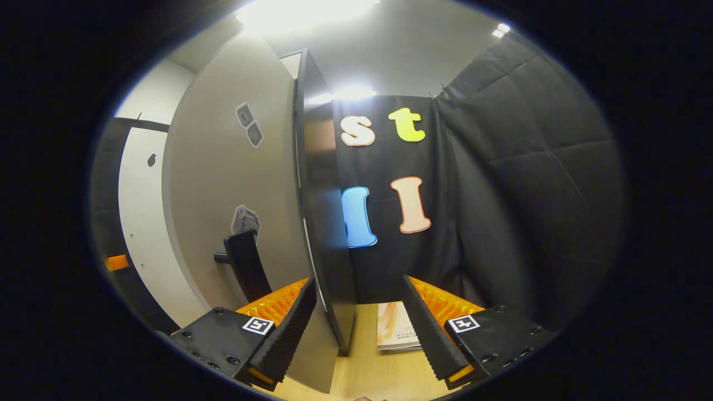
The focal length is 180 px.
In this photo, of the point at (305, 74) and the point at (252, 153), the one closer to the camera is the point at (252, 153).
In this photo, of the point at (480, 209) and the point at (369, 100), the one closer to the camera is the point at (480, 209).
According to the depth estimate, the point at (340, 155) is 85.5 centimetres from the camera.
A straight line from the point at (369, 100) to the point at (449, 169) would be 67.0 centimetres long.
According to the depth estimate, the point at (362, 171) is 85.7 centimetres from the camera.
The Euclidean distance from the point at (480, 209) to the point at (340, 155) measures 73.7 centimetres.
